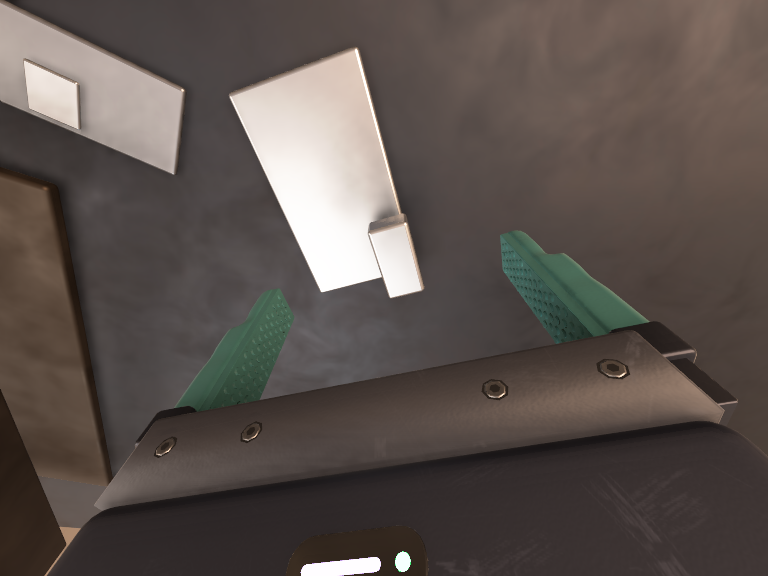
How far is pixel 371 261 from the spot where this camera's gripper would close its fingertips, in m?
0.106

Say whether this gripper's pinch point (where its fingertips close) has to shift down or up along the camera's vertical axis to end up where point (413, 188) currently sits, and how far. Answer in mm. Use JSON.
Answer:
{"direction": "up", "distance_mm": 72}

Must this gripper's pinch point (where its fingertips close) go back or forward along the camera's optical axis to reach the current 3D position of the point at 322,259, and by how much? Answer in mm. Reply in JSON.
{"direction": "forward", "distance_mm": 103}

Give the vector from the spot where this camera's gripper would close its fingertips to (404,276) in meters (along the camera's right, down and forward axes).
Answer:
(0.013, -0.004, 0.078)

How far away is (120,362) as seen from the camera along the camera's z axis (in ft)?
1.066

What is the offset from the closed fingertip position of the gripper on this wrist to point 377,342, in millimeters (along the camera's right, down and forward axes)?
(-9, 61, 158)

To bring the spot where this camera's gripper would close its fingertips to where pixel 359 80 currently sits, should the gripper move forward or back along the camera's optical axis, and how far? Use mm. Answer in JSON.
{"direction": "forward", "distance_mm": 38}

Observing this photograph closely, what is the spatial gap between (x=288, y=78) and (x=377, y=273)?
0.492 ft

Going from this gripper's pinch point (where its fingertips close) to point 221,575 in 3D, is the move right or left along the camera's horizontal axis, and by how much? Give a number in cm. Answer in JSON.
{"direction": "left", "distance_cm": 2.5}

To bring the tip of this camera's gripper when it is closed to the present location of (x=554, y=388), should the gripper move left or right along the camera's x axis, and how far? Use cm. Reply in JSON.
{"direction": "right", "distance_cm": 2.8}

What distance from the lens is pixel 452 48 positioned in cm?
18.8

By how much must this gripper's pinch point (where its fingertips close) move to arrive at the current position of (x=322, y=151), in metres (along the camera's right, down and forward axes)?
(-0.046, -0.092, 0.060)

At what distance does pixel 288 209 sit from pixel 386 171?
0.081m

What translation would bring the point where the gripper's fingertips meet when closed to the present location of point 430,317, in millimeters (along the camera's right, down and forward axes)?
(43, 33, 142)

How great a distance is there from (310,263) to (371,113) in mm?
123

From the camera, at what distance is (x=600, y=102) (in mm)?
203

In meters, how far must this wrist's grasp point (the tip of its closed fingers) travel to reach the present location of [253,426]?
0.100

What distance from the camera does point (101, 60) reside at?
18.6 cm

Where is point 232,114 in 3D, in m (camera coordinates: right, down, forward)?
(-0.103, -0.118, 0.206)

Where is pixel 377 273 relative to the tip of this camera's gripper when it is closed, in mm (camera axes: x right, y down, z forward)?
(-8, -8, 110)
